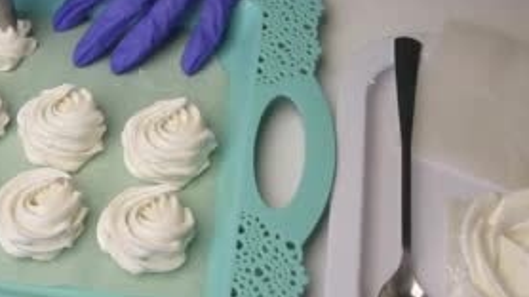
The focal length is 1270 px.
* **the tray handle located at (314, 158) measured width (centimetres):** 4.3
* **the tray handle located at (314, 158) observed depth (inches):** 26.3
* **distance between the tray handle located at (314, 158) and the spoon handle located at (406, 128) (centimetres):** 5.1
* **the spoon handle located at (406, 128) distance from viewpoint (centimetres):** 66.9
